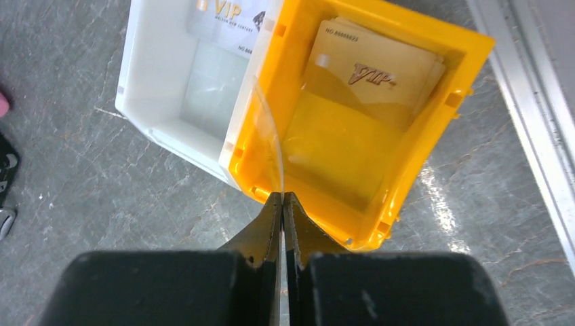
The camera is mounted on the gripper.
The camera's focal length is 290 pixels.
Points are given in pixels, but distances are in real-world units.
The segment joining the point at (424, 296) and the point at (573, 206) has a length of 0.275 m.
Looking at the point at (25, 31) and the point at (300, 114), what sits nearer the lens is the point at (300, 114).
The estimated distance from the point at (300, 114) to the point at (203, 20) is 0.119 m.
When the point at (341, 272) and the point at (573, 206) are compared by camera distance, the farther is the point at (573, 206).
Out of the point at (424, 296) and the point at (203, 20), the one further from the camera is the point at (203, 20).
A string stretched from the point at (25, 31) to the point at (341, 272) would measure 0.530 m.
The point at (150, 245) sits 0.393 m from the camera.
